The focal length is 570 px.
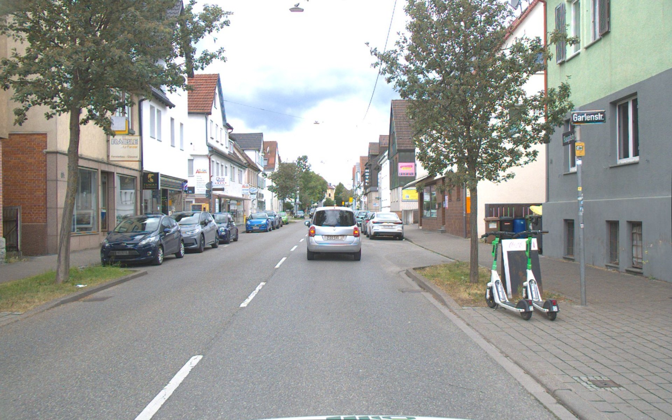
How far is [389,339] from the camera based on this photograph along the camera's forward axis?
6.90 metres

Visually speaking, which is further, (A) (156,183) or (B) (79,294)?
(A) (156,183)

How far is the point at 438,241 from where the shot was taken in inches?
1068

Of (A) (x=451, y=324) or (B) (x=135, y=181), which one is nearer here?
(A) (x=451, y=324)

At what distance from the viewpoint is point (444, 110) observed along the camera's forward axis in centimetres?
1177

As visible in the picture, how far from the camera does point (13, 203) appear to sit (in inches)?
752

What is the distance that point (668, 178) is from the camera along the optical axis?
11199 mm

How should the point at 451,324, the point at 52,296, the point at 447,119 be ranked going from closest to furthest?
the point at 451,324 → the point at 52,296 → the point at 447,119

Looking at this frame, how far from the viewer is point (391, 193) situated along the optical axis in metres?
61.7

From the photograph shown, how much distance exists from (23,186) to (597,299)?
18048mm

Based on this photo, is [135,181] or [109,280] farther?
[135,181]

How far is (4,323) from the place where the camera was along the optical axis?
8.13 meters

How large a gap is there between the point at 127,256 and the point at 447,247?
42.0ft

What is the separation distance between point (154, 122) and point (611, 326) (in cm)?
2619

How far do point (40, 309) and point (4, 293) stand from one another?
2.29 metres

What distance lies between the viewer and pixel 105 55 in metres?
11.3

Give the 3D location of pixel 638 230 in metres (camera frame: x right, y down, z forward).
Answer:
(6.49, 0.51, 12.33)

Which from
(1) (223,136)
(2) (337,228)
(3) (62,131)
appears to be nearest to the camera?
(2) (337,228)

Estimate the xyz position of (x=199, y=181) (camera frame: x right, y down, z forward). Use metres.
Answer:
(-10.75, -1.84, 42.81)

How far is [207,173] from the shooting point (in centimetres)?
4282

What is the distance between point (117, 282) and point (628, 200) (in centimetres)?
1135

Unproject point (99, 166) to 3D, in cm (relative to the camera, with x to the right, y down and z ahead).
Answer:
(-961, -152, 2247)

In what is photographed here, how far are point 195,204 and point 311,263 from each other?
28.5 metres
